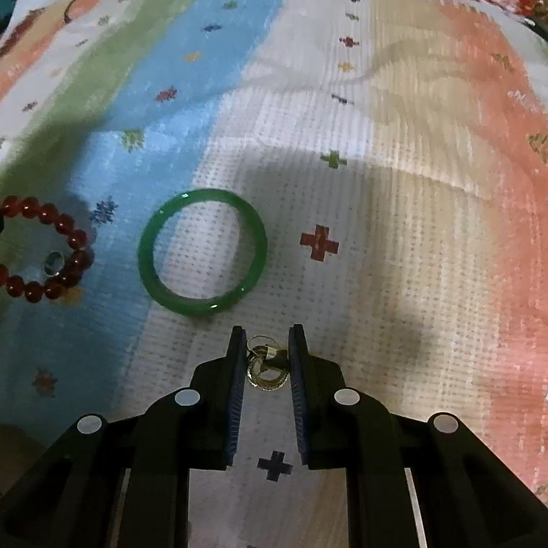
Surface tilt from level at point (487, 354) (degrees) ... 0 degrees
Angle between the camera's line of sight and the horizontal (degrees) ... 71 degrees
